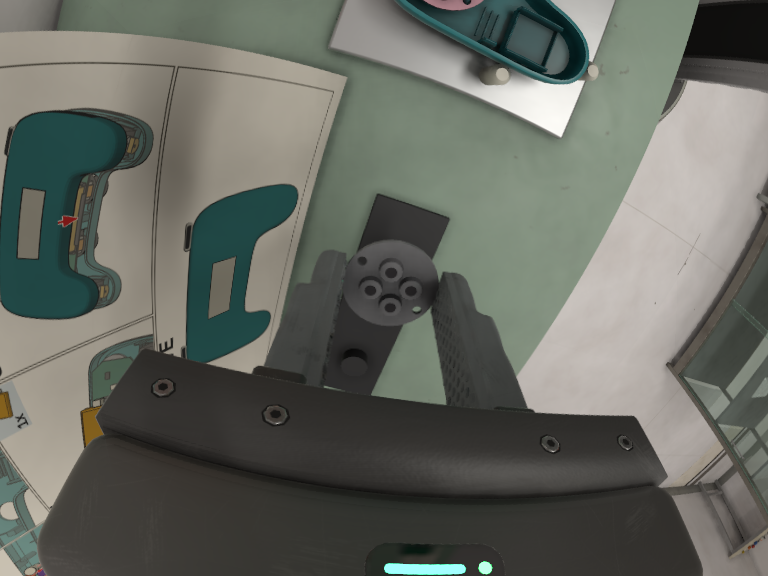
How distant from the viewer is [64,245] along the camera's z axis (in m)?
0.088

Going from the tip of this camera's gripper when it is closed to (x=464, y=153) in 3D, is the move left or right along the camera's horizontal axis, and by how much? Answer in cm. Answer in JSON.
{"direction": "right", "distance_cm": 4.1}

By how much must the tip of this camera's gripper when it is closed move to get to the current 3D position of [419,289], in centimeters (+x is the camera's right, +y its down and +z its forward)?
(1.1, 0.3, -0.6)

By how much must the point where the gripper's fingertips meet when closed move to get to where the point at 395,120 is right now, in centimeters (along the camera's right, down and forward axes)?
(0.3, -8.5, 2.9)

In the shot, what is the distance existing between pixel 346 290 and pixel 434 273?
3.6cm

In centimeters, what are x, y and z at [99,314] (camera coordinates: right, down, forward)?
(-10.8, 1.0, 11.2)

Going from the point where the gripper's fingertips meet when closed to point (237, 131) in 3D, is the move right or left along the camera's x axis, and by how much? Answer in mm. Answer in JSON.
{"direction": "left", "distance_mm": 60}

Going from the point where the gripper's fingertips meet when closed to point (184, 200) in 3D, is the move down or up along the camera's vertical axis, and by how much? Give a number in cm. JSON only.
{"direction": "up", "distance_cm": 3.1}

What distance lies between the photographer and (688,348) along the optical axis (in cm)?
131.3

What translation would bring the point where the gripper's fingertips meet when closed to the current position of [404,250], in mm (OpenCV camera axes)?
(5, -12, -11)

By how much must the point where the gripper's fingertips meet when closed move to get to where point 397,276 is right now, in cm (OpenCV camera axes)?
(0.3, -0.2, -0.9)

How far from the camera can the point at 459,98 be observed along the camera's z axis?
0.574ft

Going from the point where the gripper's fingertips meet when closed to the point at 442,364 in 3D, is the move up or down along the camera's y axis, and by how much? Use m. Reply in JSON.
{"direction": "down", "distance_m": 0.028}

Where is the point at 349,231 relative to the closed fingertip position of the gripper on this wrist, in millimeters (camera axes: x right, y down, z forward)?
(-23, -30, 61)

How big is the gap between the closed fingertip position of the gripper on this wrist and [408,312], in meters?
0.015

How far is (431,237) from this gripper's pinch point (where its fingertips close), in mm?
69

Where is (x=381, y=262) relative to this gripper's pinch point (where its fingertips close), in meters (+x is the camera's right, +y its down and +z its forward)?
(-0.004, -0.008, -0.009)

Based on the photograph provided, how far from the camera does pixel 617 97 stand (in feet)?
0.550

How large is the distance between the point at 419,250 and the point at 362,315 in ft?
0.124

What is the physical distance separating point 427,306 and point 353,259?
0.037 meters
